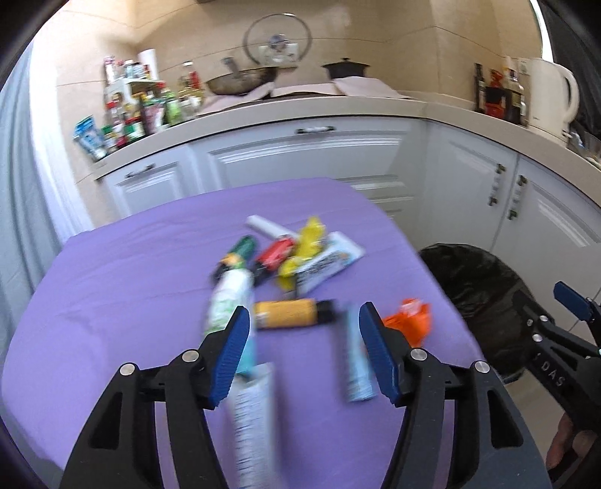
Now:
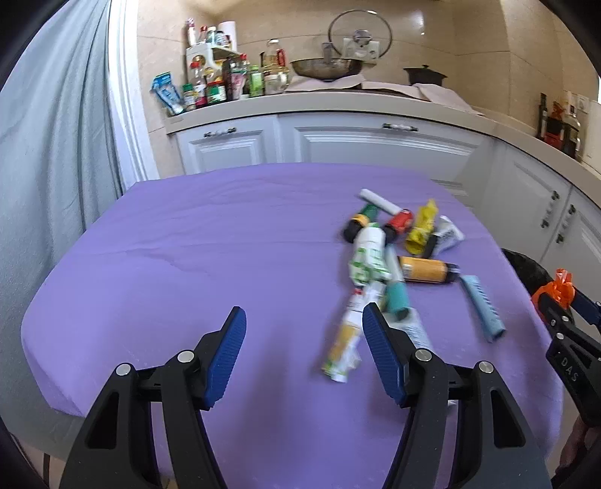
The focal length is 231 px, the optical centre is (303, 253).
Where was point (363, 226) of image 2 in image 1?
[229, 268]
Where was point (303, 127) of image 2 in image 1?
[216, 150]
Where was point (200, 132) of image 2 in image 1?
[123, 173]
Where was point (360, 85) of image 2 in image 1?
[269, 94]
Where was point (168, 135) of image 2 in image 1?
[96, 181]
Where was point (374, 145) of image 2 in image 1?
[291, 154]
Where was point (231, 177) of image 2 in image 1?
[141, 223]
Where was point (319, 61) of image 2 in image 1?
[230, 76]
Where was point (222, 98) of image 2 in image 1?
[139, 134]
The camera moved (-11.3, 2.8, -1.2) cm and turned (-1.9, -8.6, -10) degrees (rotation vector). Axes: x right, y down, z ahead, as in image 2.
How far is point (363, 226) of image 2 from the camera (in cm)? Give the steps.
Same point in image 1: (229, 268)
Lens distortion: small
Corrected for the turn = (229, 268) rotated by (1.9, 8.6, 10) degrees = (265, 250)
Shift in x = 265 - 363 = -98 px
Pixels from centre = 265 - 303 = -38 px
Depth = (focal length × move right - pixels from centre × move ahead) / shift = (231 × (-11.3) - (-38) × (-1.2)) / (-98) = (-2610.3 - 45.6) / (-98) = -2655.9 / (-98) = 27.1 cm
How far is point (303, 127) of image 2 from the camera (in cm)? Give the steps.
Same point in image 1: (216, 150)
Lens distortion: too large to triangulate
Depth by eye ≈ 65.2 cm
